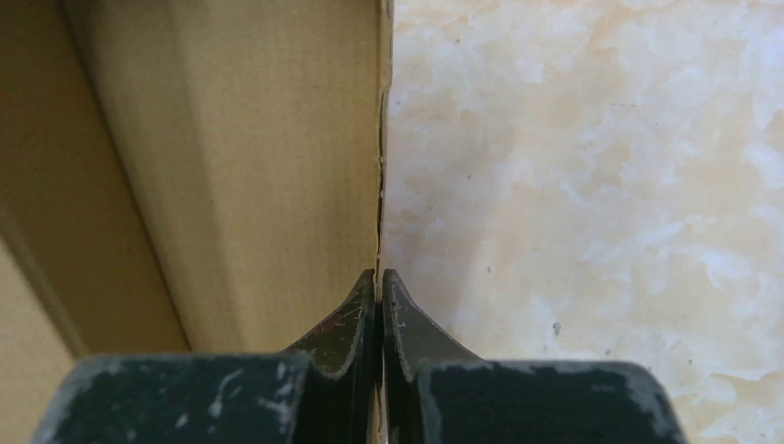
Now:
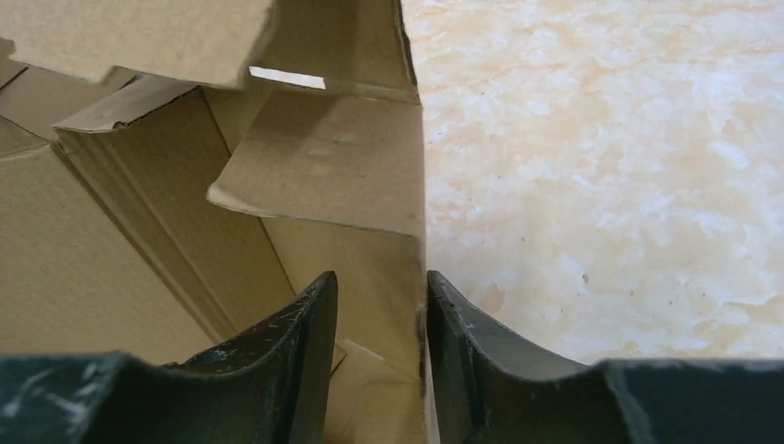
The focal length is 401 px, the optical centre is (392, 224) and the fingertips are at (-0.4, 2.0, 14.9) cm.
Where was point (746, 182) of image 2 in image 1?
[778, 211]
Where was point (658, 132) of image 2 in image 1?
[682, 124]
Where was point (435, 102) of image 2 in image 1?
[397, 51]
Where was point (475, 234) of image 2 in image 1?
[433, 257]
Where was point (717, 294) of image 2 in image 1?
[706, 362]
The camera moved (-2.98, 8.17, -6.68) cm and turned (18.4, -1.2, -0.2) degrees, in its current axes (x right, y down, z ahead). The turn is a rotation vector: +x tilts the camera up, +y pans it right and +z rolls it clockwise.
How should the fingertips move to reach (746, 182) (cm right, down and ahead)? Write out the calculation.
Match in image 1: (778, 211)
Lens distortion: small
Without the rotation = (778, 211) rotated by (-18.4, 1.2, 0.2) degrees = (812, 346)
Shift in y = 346 - 182 = 164 px
Pixels from centre = 346 - 224 = 122 px
Depth = (focal length * move down - pixels from centre * move ahead) / shift = (401 * 8.17 - 122 * (-6.68)) / 164 = (3276.17 - (-814.96)) / 164 = 4091.13 / 164 = 24.9 cm
Right of the camera: about 22.3 cm
Down from the camera: about -2.7 cm
Offset = (right, down, depth) - fingertips = (22.3, -2.7, 24.9) - (-0.4, 2.0, 14.9) = (22.7, -4.7, 10.0) cm
If I closed now, would that point be between the fingertips? no
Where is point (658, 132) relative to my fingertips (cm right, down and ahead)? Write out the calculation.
Match in image 1: (682, 124)
Lens distortion: small
Without the rotation = (682, 124) rotated by (-18.4, 1.2, 0.2) degrees = (687, 255)
Shift in y = 255 - 132 = 123 px
Pixels from centre = 255 - 224 = 31 px
Depth = (focal length * move down - pixels from centre * move ahead) / shift = (401 * 8.17 - 31 * (-6.68)) / 123 = (3276.17 - (-207.08)) / 123 = 3483.25 / 123 = 28.3 cm
Right of the camera: about 19.0 cm
Down from the camera: about -6.6 cm
Offset = (right, down, depth) - fingertips = (19.0, -6.6, 28.3) - (-0.4, 2.0, 14.9) = (19.4, -8.6, 13.4) cm
If I closed now, would that point be between the fingertips? no
